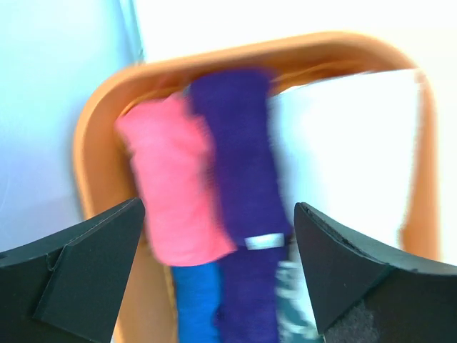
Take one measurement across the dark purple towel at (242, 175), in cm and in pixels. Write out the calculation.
Physical size ≈ 13.9 cm
Edge pixels: (228, 70), (250, 236)
Apparent size = √((250 - 228)² + (236 - 70)²) = 167 px
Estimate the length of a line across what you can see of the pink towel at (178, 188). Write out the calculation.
Physical size ≈ 15.0 cm
Edge pixels: (153, 100), (201, 264)
Apparent size = √((201 - 153)² + (264 - 100)²) = 171 px
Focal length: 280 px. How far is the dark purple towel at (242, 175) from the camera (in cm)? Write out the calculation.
Distance = focal length · physical size / apparent size = 280 · 13.9 / 167 = 23.3 cm
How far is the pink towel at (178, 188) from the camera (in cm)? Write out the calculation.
Distance = focal length · physical size / apparent size = 280 · 15.0 / 171 = 24.6 cm
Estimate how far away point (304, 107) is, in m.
0.198
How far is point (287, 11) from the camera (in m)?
0.331
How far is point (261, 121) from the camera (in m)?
0.228
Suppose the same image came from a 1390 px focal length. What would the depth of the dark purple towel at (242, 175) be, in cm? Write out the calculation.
Distance = focal length · physical size / apparent size = 1390 · 13.9 / 167 = 115.7 cm
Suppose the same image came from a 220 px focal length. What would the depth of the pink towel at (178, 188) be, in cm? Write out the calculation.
Distance = focal length · physical size / apparent size = 220 · 15.0 / 171 = 19.3 cm
